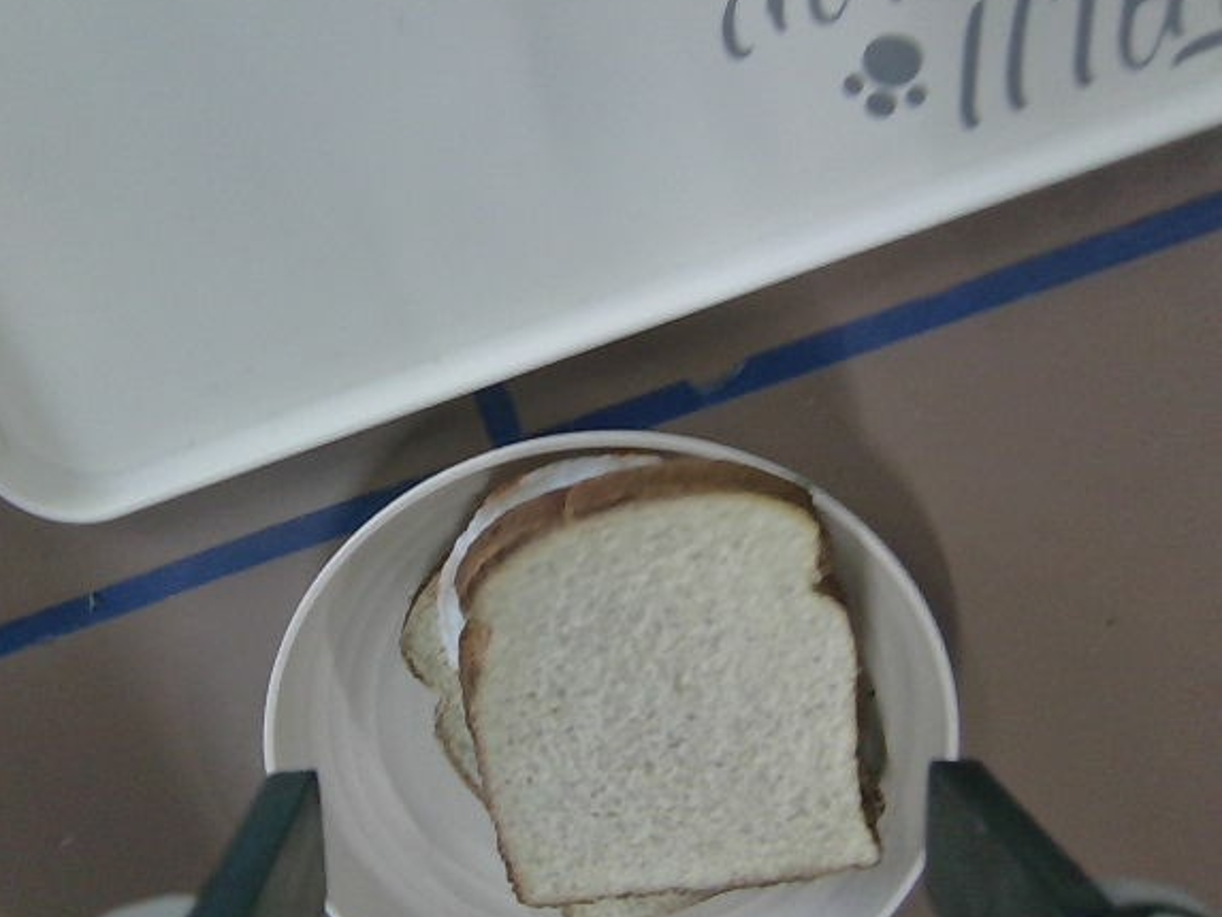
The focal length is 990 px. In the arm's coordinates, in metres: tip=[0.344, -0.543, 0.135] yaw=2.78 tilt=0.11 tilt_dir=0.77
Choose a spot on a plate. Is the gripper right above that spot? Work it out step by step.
Plate: pixel (414, 866)
Going straight down, the gripper lands at: (609, 587)
Error right in the image ≈ -0.062 m
Error up in the image ≈ -0.113 m
Image right, in the arm's axes = (cos(yaw), sin(yaw)) = (cos(2.78), sin(2.78)) = (-0.935, 0.354)
Image up, in the arm's axes = (-sin(yaw), cos(yaw)) = (-0.354, -0.935)
Move = error right × image right + error up × image up = -0.062 × (-0.935, 0.354) + (-0.113) × (-0.354, -0.935) = (0.098, 0.084) m
New position = tip + move = (0.344, -0.543) + (0.098, 0.084) = (0.442, -0.459) m
Distance to move = √(0.098² + 0.084²) = 0.129 m
Lined up (within 0.02 m)? 0.129 ≥ 0.02, so no
